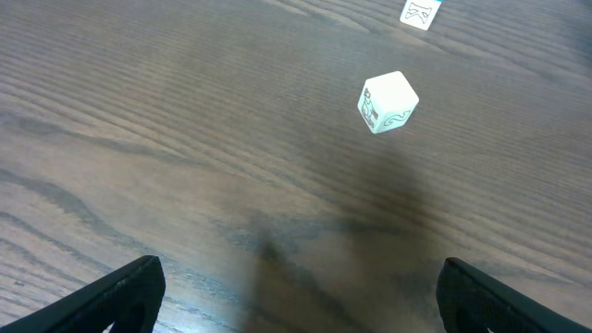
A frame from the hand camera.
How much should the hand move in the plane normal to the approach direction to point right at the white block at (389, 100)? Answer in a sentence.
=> Move the gripper 2.5 in to the right and 0.9 in up.
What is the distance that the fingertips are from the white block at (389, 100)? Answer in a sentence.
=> The white block at (389, 100) sits 6.0 in from the gripper's fingertips.
